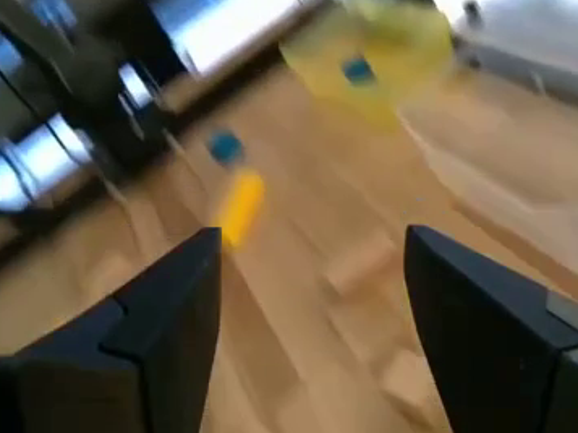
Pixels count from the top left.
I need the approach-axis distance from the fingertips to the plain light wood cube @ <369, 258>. Approx. 27.4 cm
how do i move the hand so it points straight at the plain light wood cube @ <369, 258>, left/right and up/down Right 7.1 cm / down 17.1 cm
